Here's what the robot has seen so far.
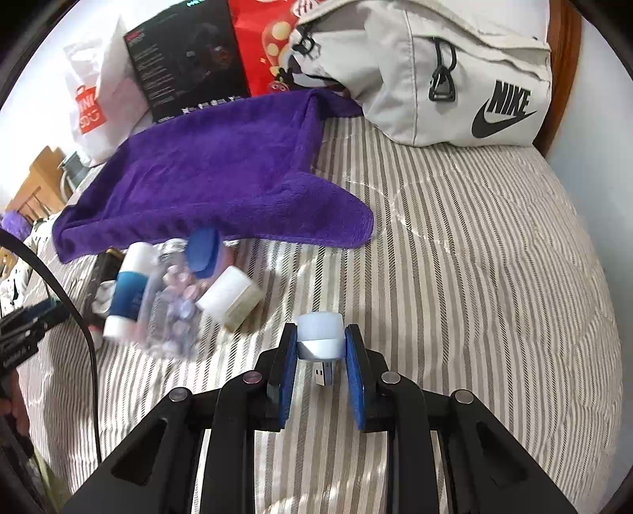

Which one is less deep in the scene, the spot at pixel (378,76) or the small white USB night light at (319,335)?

small white USB night light at (319,335)

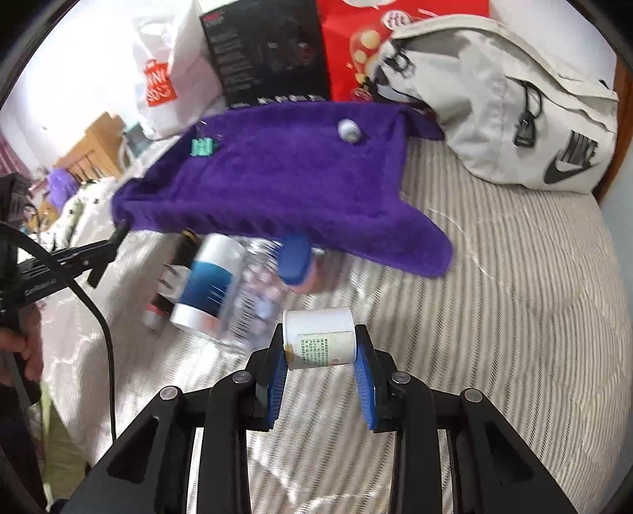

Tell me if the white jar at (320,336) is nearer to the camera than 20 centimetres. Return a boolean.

true

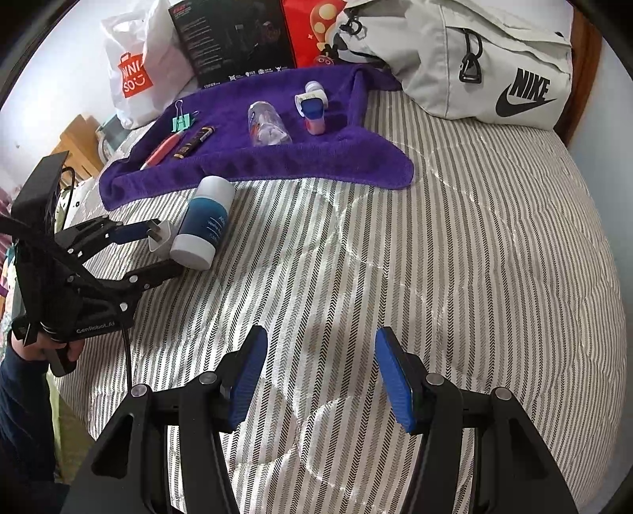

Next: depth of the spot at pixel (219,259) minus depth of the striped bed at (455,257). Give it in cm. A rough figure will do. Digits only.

3

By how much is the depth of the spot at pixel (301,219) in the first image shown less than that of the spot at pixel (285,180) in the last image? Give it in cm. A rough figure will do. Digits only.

6

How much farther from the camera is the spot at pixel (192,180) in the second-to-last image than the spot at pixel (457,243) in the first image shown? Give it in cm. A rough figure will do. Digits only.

11

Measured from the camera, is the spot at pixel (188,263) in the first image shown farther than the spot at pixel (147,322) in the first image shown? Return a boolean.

true

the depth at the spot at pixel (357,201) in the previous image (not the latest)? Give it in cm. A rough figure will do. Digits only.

21

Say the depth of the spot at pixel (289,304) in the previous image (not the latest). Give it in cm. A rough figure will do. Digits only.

17

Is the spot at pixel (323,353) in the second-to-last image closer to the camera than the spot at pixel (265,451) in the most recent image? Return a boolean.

true

